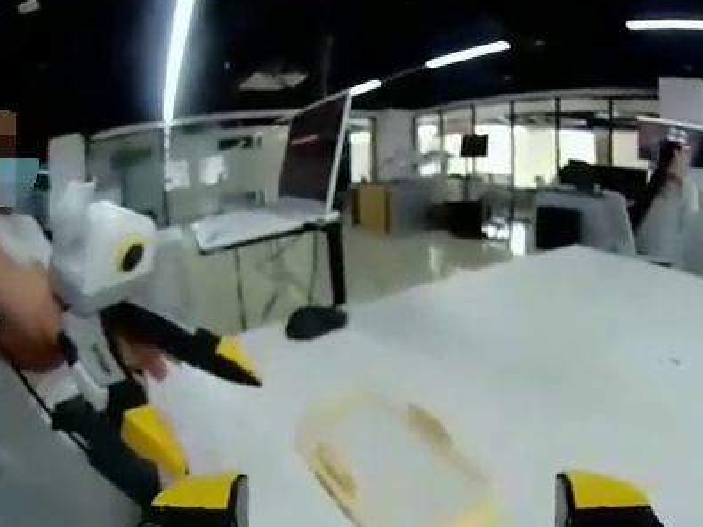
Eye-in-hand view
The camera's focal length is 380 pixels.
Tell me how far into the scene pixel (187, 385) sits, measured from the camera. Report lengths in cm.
43.7 cm
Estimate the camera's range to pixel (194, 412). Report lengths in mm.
382 mm
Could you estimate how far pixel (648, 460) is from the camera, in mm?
226 mm
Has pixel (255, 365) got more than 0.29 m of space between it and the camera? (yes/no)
yes
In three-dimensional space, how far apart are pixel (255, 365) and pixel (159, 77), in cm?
528.1 cm
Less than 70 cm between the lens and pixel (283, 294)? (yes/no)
no
